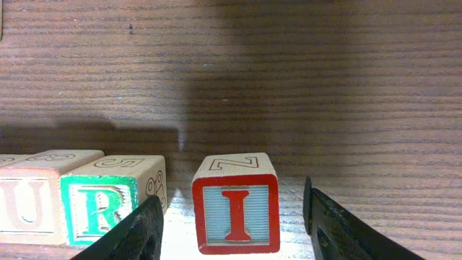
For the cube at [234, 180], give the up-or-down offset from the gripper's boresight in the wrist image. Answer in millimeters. 21 mm up
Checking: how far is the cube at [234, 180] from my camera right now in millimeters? 81 mm
